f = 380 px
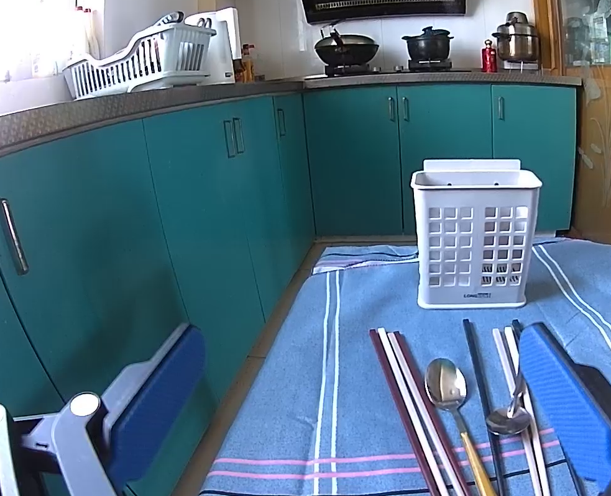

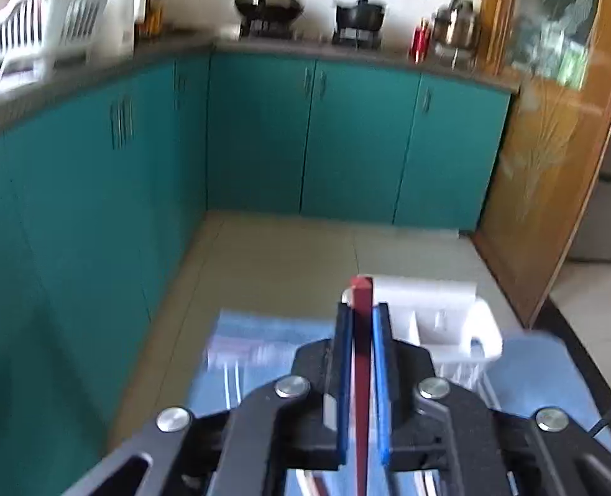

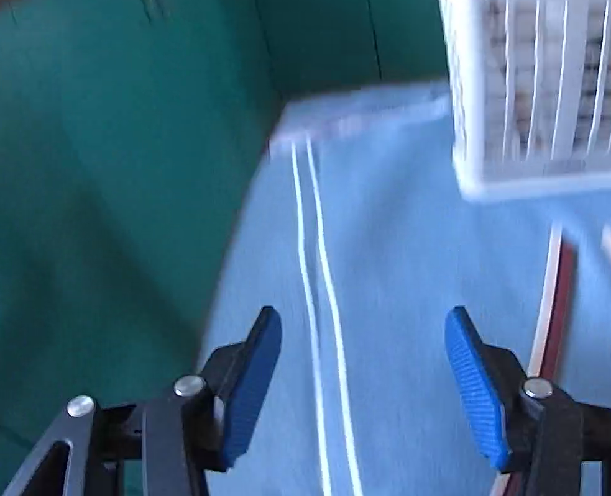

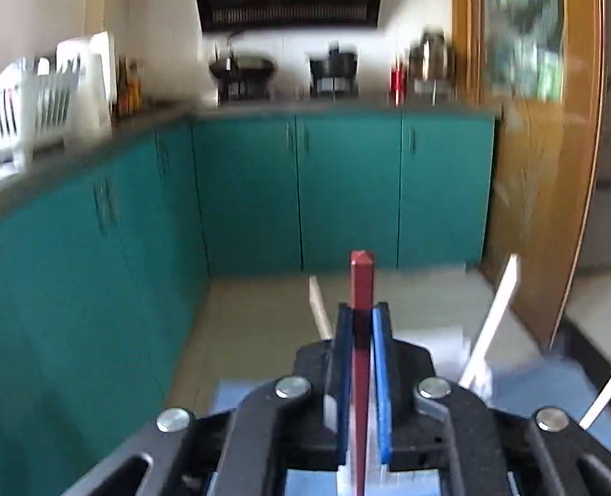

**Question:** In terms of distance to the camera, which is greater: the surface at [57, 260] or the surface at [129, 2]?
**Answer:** the surface at [129, 2]

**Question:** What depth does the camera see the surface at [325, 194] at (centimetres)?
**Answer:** about 156.6 cm

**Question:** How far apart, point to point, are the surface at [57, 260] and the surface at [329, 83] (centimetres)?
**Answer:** about 136.4 cm

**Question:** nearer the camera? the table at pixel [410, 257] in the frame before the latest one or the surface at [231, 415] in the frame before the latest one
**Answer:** the surface at [231, 415] in the frame before the latest one

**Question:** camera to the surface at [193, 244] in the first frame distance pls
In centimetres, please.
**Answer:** about 84.4 cm

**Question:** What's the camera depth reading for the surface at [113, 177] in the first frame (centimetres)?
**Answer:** about 58.3 cm

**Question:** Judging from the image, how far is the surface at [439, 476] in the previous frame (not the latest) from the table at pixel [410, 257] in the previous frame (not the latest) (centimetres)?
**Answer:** about 13.4 cm

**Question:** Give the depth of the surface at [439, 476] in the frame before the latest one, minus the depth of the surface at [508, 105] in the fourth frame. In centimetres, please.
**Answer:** -122.4 cm

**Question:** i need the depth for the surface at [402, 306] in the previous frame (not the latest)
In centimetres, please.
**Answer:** about 21.1 cm

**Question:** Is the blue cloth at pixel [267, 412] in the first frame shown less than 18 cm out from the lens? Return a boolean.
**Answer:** false

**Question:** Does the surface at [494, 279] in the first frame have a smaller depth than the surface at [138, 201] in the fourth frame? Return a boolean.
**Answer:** true

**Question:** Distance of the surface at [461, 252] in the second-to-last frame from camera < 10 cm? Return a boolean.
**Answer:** false

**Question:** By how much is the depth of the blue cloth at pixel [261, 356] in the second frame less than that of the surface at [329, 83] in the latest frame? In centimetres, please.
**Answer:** 111.1 cm

